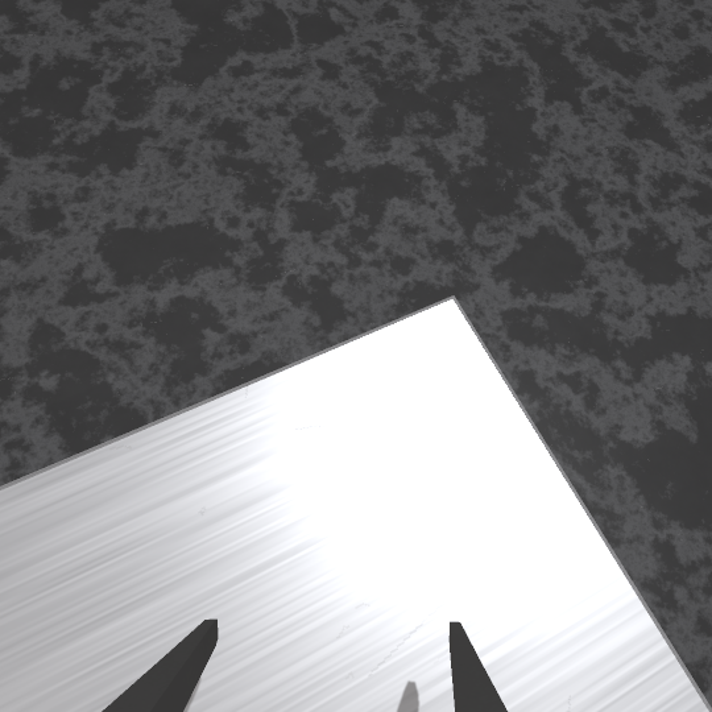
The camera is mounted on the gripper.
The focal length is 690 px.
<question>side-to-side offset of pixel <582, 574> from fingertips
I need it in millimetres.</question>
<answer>63 millimetres to the right</answer>
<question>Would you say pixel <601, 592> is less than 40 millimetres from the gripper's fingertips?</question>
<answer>No</answer>
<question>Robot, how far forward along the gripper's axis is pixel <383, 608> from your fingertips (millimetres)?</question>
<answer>Around 22 millimetres</answer>
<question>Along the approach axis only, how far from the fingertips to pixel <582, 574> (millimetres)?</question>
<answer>Around 32 millimetres</answer>
